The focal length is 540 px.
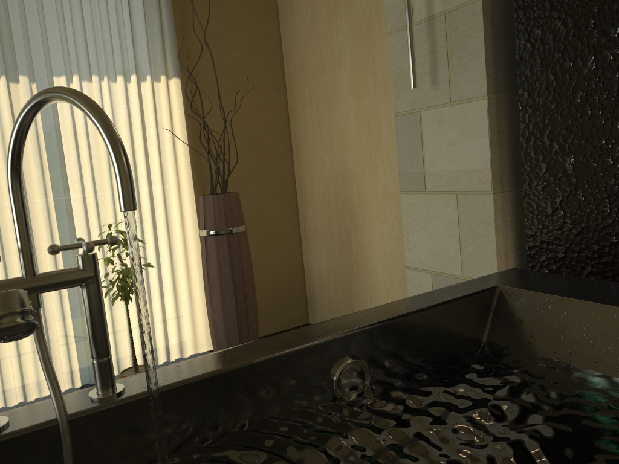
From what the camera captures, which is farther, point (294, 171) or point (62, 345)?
point (294, 171)

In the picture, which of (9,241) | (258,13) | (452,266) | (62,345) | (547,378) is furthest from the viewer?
(258,13)

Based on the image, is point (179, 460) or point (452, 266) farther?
point (452, 266)

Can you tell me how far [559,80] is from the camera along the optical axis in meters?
1.53

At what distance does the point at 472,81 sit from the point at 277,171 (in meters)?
1.83

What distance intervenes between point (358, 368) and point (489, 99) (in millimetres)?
1090

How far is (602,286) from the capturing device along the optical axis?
1176 millimetres

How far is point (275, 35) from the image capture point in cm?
339

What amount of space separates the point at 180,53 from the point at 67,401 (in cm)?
259

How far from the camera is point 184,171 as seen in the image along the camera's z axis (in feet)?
10.1

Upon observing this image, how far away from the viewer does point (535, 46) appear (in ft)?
5.18

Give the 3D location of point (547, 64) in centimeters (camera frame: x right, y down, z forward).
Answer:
(69, -46, 156)

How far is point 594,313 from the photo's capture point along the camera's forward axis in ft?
3.47

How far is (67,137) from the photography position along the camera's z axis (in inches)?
109

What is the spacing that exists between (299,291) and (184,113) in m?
1.36

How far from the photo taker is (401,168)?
6.99ft

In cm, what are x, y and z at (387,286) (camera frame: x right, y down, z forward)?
(41, 33, 284)

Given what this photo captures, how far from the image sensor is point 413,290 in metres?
2.17

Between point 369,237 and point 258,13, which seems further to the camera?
point 258,13

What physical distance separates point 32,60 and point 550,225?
2.47 m

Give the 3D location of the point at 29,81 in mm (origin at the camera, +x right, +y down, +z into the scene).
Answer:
(-1379, -704, 2644)

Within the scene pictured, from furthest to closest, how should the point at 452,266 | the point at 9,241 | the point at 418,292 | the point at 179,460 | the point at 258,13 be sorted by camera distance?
the point at 258,13 > the point at 9,241 > the point at 418,292 > the point at 452,266 > the point at 179,460

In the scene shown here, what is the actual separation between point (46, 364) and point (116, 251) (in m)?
2.24
